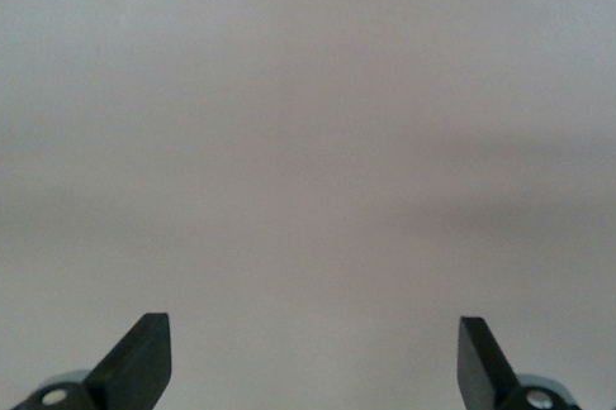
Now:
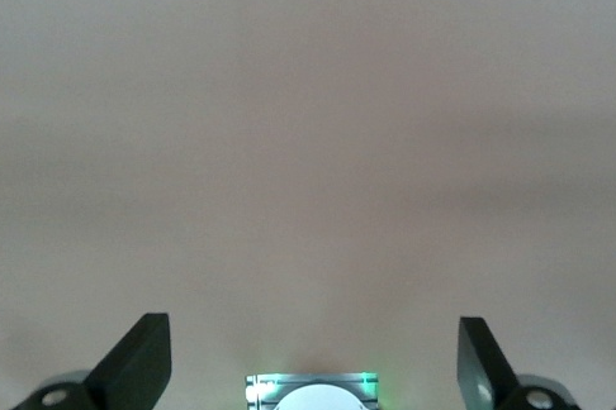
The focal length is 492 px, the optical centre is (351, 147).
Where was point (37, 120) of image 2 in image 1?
[71, 190]
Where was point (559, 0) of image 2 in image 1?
[596, 94]
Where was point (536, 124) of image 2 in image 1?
[569, 212]
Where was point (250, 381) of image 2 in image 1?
out of view
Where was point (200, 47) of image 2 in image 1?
[242, 125]
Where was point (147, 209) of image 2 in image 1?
[175, 282]
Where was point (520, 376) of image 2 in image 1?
on the gripper
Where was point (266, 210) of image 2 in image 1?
[296, 288]
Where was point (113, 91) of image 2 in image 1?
[151, 164]
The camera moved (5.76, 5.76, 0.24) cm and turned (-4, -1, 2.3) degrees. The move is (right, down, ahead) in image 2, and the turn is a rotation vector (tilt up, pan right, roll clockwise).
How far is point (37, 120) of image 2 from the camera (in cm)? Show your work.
In image 1: (71, 190)
Lens distortion: small
With the camera's turn undone = (71, 190) rotated by (4, 1, -2.3) degrees = (85, 166)
Parallax in x = 85 − 37 = 48 px
Pixels from centre = 85 − 351 = -266 px
Depth = (focal length × move right − pixels from centre × move ahead) ÷ parallax = (492 × 5.76 − (-266) × 0.24) ÷ 48 = (2833.92 − (-63.84)) ÷ 48 = 2897.76 ÷ 48 = 60.4 cm
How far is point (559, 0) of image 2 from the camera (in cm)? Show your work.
In image 1: (596, 94)
Lens distortion: small
With the camera's turn undone = (596, 94) rotated by (4, 1, -2.3) degrees = (606, 48)
Parallax in y = 48 − 0 = 48 px
Pixels from centre = 48 − 147 = -99 px
Depth = (focal length × move down − pixels from centre × move ahead) ÷ parallax = (492 × 5.76 − (-99) × 0.24) ÷ 48 = (2833.92 − (-23.76)) ÷ 48 = 2857.68 ÷ 48 = 59.5 cm
